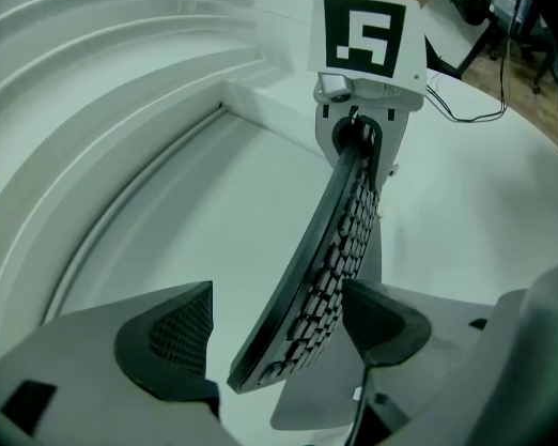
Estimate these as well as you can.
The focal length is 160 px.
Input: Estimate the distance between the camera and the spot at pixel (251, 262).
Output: 61.7 cm.
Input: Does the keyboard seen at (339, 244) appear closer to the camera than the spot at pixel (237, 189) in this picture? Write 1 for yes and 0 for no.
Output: 1
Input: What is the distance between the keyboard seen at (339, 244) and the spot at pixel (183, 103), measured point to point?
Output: 95.3 cm.
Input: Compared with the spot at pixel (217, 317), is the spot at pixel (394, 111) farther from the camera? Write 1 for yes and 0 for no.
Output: 0
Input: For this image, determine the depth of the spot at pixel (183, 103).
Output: 61.5 cm.
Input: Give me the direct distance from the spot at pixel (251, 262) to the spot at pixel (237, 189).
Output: 33.6 cm.
